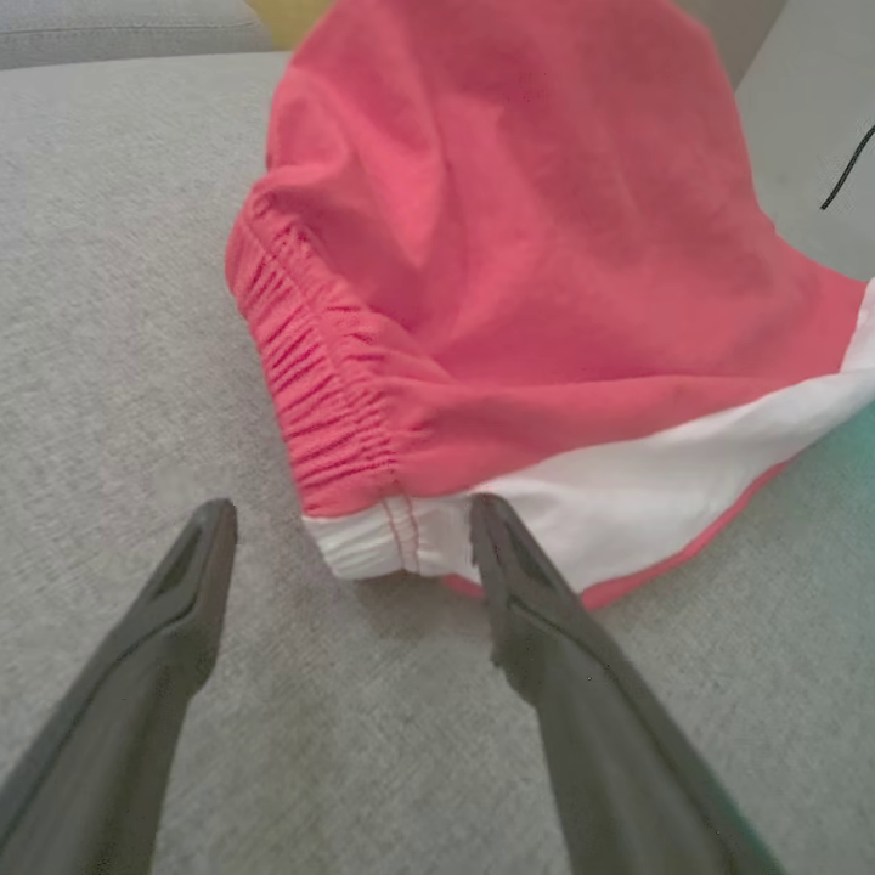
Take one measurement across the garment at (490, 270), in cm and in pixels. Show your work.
Physical size ≈ 15.6 cm
Opposite edges: (292, 58), (724, 522)
Size in pixels = √((724 - 292)² + (522 - 58)²) = 634 px
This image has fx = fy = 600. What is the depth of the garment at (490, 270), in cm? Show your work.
Depth = focal length × physical size / size in pixels = 600 × 15.6 / 634 = 14.8 cm
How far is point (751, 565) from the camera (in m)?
0.172
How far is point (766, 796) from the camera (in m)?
0.131
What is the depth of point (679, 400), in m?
0.147
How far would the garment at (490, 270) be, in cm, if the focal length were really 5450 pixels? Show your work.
Depth = focal length × physical size / size in pixels = 5450 × 15.6 / 634 = 134.1 cm
